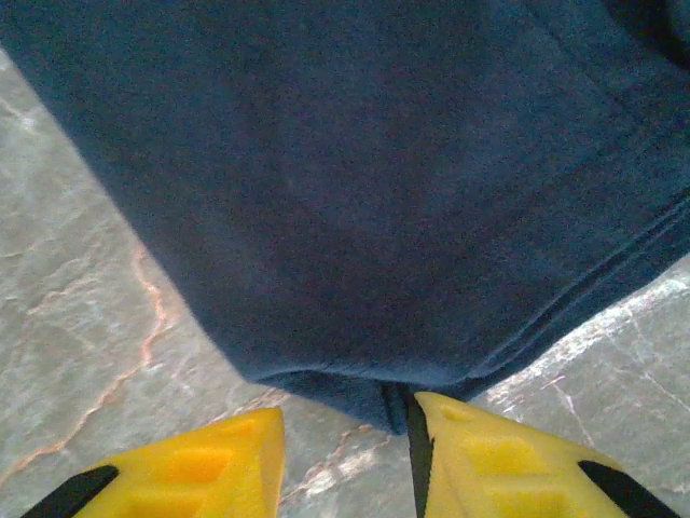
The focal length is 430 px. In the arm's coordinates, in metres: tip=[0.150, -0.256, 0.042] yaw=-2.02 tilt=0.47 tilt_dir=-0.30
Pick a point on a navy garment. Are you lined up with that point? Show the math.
Navy garment: pixel (386, 194)
Where the gripper would land: (353, 385)
Gap right in the picture ≈ 0.011 m
Gap up in the picture ≈ 0.053 m
Picture right, in the arm's axes = (cos(yaw), sin(yaw)) = (cos(-2.02), sin(-2.02)) = (-0.434, -0.901)
Picture up, in the arm's axes = (-sin(yaw), cos(yaw)) = (0.901, -0.434)
Move = gap right × picture right + gap up × picture up = 0.011 × (-0.434, -0.901) + 0.053 × (0.901, -0.434) = (0.043, -0.033) m
Target = tip + move = (0.150, -0.256) + (0.043, -0.033) = (0.193, -0.289) m
Length of the move = √(0.043² + (-0.033)²) = 0.054 m
Lined up (within 0.02 m)? 0.054 ≥ 0.02, so no
